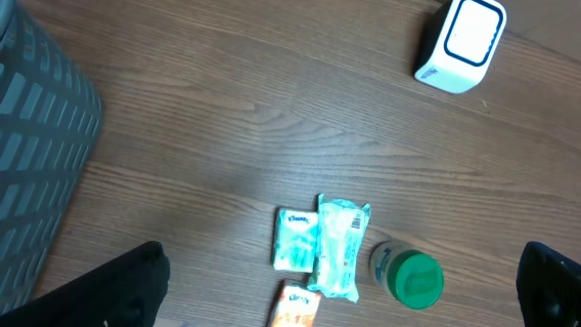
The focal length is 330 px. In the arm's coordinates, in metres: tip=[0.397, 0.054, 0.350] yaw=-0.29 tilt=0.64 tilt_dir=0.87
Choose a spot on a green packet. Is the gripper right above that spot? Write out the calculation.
Green packet: pixel (344, 218)
Where the gripper would land: (250, 200)
Offset right in the image ~ 0.122 m
Offset up in the image ~ -0.024 m
Image right, in the arm's axes = (cos(yaw), sin(yaw)) = (cos(-0.29), sin(-0.29)) = (0.958, -0.286)
Image up, in the arm's axes = (-sin(yaw), cos(yaw)) = (0.286, 0.958)
Move = offset right * image right + offset up * image up = 0.122 * (0.958, -0.286) + (-0.024) * (0.286, 0.958) = (0.110, -0.058) m
Goal = tip + move = (0.397, 0.054) + (0.110, -0.058) = (0.507, -0.004) m
Distance to move = sqrt(0.110**2 + (-0.058)**2) = 0.124 m
Lined up (within 0.02 m)? 0.124 >= 0.02, so no
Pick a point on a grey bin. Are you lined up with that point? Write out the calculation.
Grey bin: pixel (51, 107)
Where the gripper would land: (250, 200)
Offset right in the image ~ -0.167 m
Offset up in the image ~ 0.080 m
Image right, in the arm's axes = (cos(yaw), sin(yaw)) = (cos(-0.29), sin(-0.29)) = (0.958, -0.286)
Image up, in the arm's axes = (-sin(yaw), cos(yaw)) = (0.286, 0.958)
Move = offset right * image right + offset up * image up = -0.167 * (0.958, -0.286) + 0.080 * (0.286, 0.958) = (-0.137, 0.124) m
Goal = tip + move = (0.397, 0.054) + (-0.137, 0.124) = (0.260, 0.178) m
Distance to move = sqrt((-0.137)**2 + 0.124**2) = 0.185 m
Lined up (within 0.02 m)? 0.185 >= 0.02, so no
